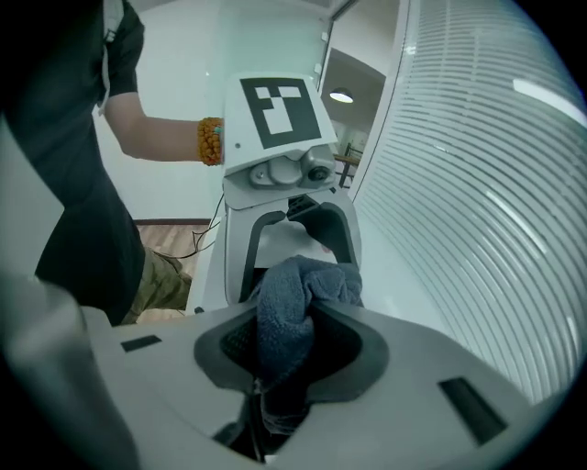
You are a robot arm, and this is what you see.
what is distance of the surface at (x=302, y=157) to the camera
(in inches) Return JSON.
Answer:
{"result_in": 3.9}
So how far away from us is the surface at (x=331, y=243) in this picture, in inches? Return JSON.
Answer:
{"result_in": 6.8}
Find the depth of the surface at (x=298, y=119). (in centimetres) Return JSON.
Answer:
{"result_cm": 8.1}
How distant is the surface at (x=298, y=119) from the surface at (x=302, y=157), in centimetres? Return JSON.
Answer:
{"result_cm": 2.8}
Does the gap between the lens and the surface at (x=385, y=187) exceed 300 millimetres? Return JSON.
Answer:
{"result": true}
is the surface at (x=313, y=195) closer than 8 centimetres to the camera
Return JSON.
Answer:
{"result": false}
